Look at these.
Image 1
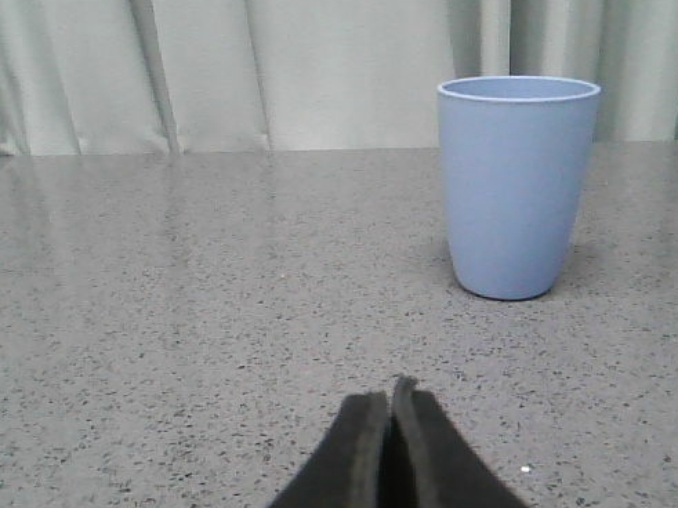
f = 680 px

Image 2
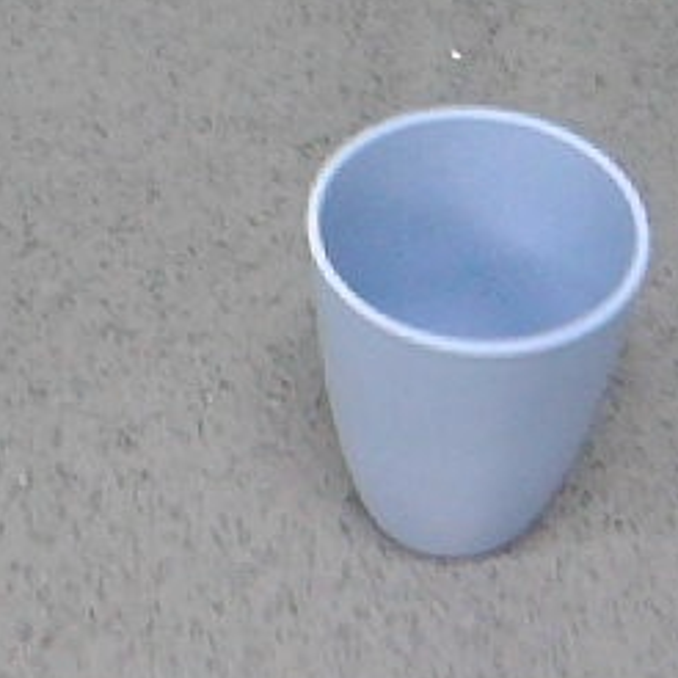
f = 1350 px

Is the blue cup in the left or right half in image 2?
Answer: right
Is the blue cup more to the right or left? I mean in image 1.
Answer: right
